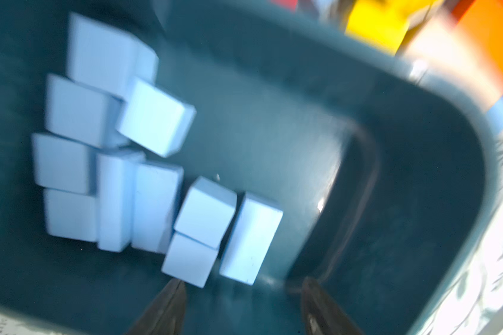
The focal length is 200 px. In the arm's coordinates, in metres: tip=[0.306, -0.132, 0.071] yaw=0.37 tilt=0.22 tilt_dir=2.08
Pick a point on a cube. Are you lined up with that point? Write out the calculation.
Cube: at (209, 205)
Spot straight below the gripper: (249, 238)
Offset right in the picture ≈ -0.024 m
Offset up in the picture ≈ 0.027 m
Picture right, in the arm's axes = (cos(yaw), sin(yaw)) = (cos(0.37), sin(0.37)) = (0.932, 0.362)
Picture up, in the arm's axes = (-sin(yaw), cos(yaw)) = (-0.362, 0.932)
Move = offset right × picture right + offset up × picture up = -0.024 × (0.932, 0.362) + 0.027 × (-0.362, 0.932) = (-0.032, 0.016) m
Goal = tip + move = (0.306, -0.132) + (-0.032, 0.016) = (0.274, -0.116) m
Length of the move = √((-0.032)² + 0.016²) = 0.036 m
Lined up (within 0.02 m)? 0.036 ≥ 0.02, so no
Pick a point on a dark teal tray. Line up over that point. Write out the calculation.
Dark teal tray: at (317, 124)
Spot straight below the gripper: (249, 238)
Offset right in the picture ≈ 0.047 m
Offset up in the picture ≈ 0.071 m
Picture right, in the arm's axes = (cos(yaw), sin(yaw)) = (cos(0.37), sin(0.37)) = (0.932, 0.362)
Picture up, in the arm's axes = (-sin(yaw), cos(yaw)) = (-0.362, 0.932)
Move = offset right × picture right + offset up × picture up = 0.047 × (0.932, 0.362) + 0.071 × (-0.362, 0.932) = (0.018, 0.083) m
Goal = tip + move = (0.306, -0.132) + (0.018, 0.083) = (0.324, -0.049) m
Length of the move = √(0.018² + 0.083²) = 0.085 m
Lined up to begin with (within 0.02 m)? 0.085 ≥ 0.02, so no
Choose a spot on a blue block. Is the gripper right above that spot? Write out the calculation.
Blue block: at (64, 159)
Spot straight below the gripper: (249, 238)
Offset right in the picture ≈ -0.103 m
Offset up in the picture ≈ 0.054 m
Picture right, in the arm's axes = (cos(yaw), sin(yaw)) = (cos(0.37), sin(0.37)) = (0.932, 0.362)
Picture up, in the arm's axes = (-sin(yaw), cos(yaw)) = (-0.362, 0.932)
Move = offset right × picture right + offset up × picture up = -0.103 × (0.932, 0.362) + 0.054 × (-0.362, 0.932) = (-0.116, 0.013) m
Goal = tip + move = (0.306, -0.132) + (-0.116, 0.013) = (0.190, -0.119) m
Length of the move = √((-0.116)² + 0.013²) = 0.117 m
Lined up (within 0.02 m)? 0.117 ≥ 0.02, so no
